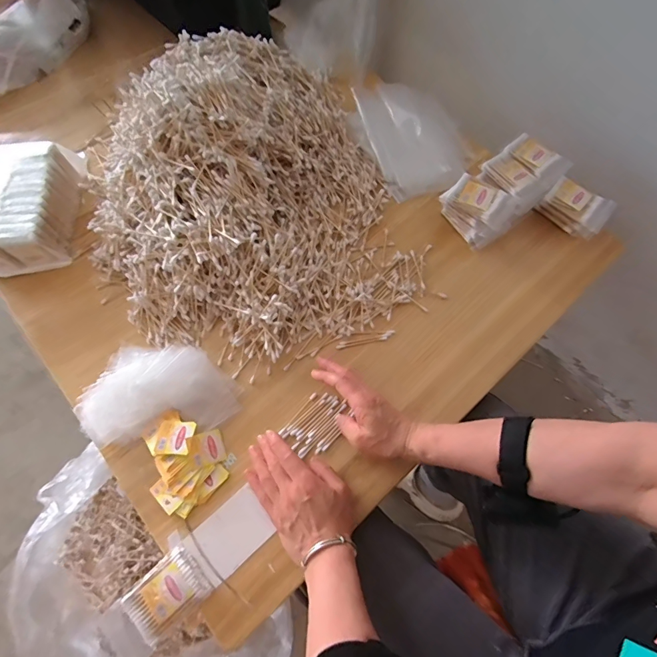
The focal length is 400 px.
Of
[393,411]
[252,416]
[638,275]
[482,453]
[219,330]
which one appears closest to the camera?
[482,453]

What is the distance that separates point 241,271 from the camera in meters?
0.520

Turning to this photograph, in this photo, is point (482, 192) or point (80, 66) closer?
point (482, 192)

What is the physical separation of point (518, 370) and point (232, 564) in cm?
80.4

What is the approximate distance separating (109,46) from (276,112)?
0.539 meters

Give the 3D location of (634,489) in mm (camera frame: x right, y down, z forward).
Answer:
(229, 121, 296)

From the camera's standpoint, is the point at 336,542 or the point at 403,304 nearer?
the point at 336,542

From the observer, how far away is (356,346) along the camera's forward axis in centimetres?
53.1

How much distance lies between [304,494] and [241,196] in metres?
0.385

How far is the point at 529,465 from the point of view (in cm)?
34.7

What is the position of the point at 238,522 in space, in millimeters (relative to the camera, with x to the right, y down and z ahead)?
(-101, 220, 447)

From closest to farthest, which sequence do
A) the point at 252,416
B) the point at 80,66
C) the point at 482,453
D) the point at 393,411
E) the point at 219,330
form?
1. the point at 482,453
2. the point at 393,411
3. the point at 252,416
4. the point at 219,330
5. the point at 80,66

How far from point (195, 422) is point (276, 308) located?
16.9cm

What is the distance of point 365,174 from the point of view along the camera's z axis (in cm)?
61.8

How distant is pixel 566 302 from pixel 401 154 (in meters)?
0.323

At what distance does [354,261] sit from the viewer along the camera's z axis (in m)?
0.577

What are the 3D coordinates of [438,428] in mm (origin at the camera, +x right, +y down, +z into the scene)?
(114, 103, 409)

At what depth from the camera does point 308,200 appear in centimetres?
61.2

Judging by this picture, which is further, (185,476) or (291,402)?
(291,402)

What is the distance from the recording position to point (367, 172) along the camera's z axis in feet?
2.031

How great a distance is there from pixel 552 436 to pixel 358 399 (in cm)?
18.5

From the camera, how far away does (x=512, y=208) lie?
21.12 inches

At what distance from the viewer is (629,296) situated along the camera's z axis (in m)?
0.668
